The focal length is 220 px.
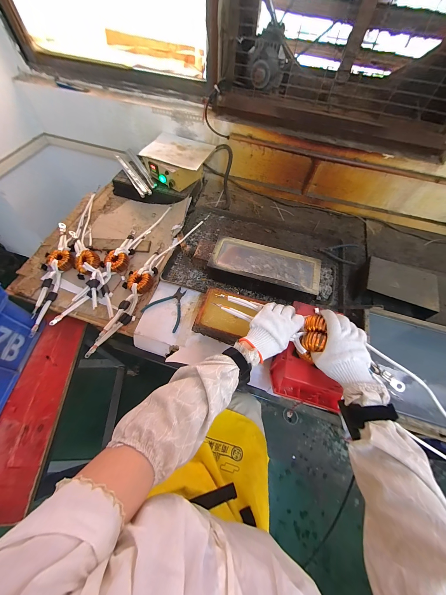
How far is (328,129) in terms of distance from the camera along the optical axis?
2.605ft

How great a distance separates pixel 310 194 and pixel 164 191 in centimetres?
65.3

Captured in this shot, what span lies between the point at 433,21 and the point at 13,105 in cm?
175.7

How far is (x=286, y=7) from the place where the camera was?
650mm

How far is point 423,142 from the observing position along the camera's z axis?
736mm

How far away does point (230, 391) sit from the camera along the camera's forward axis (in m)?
0.366

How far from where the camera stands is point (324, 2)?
1.973 ft

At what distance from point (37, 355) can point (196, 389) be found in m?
0.616

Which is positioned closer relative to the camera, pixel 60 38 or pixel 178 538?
pixel 178 538

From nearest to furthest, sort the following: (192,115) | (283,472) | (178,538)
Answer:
(178,538)
(192,115)
(283,472)

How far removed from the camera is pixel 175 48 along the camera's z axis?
31.39 inches

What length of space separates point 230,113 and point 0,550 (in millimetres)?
1145

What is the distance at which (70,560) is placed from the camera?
6.15 inches

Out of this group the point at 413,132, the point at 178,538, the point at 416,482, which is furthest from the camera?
the point at 413,132

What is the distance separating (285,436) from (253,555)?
116.8cm

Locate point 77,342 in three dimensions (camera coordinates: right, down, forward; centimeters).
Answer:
(-46.5, 14.5, 69.2)

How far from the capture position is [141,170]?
989 mm

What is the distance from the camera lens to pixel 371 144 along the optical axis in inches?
30.76

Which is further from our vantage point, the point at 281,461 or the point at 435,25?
the point at 281,461

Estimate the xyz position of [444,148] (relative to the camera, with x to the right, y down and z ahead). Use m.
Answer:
(0.750, -0.504, 0.732)

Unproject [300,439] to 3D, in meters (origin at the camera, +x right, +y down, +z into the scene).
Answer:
(0.446, 0.817, 1.245)

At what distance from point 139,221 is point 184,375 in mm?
753

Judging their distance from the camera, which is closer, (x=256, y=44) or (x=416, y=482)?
(x=416, y=482)
